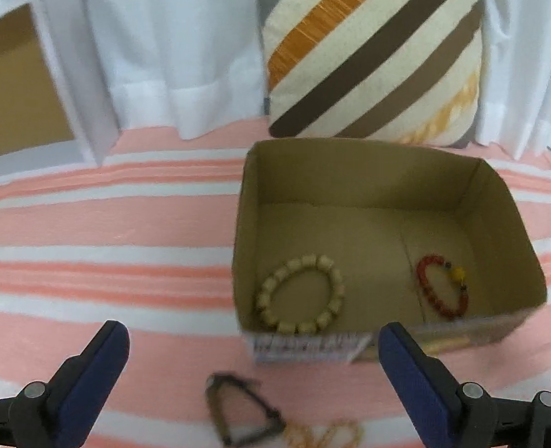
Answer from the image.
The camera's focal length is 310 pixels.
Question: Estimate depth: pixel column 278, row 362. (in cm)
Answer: Looks like 24.7 centimeters.

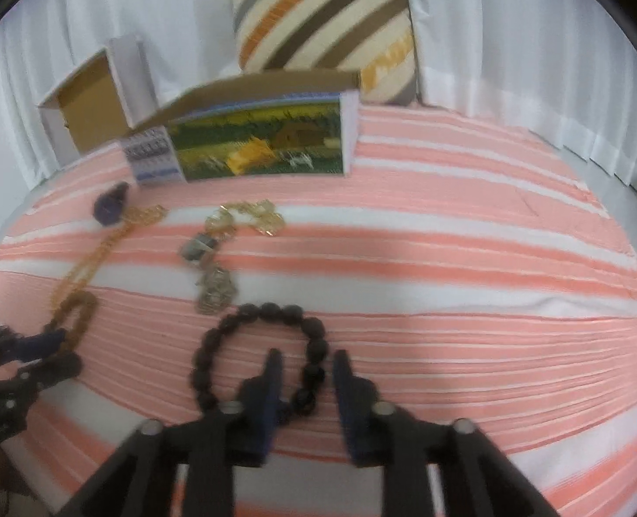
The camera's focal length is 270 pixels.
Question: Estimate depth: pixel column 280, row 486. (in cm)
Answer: Looks like 8.4 centimeters.

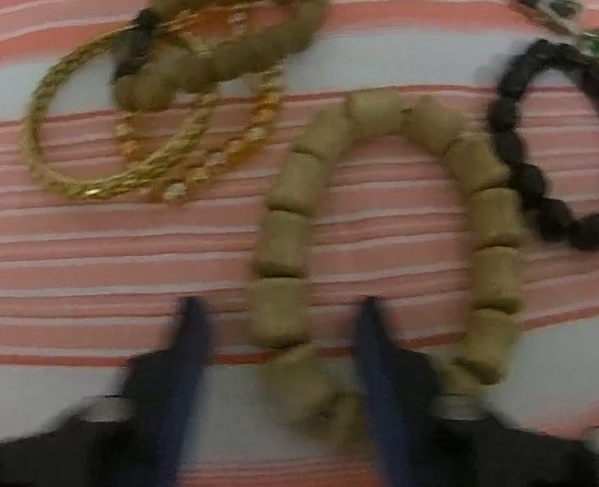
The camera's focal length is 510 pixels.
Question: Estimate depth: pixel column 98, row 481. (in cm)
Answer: Looks like 6.8 centimeters.

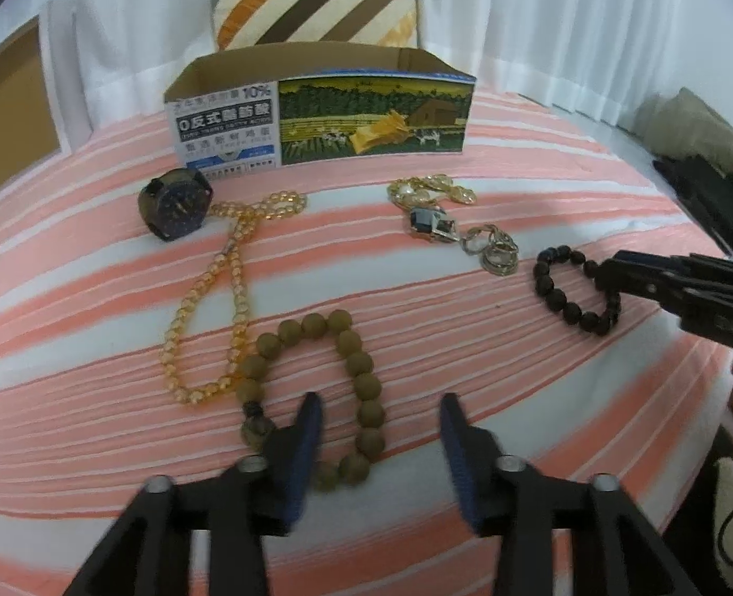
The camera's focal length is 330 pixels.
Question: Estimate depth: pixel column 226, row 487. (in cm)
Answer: Looks like 6.4 centimeters.

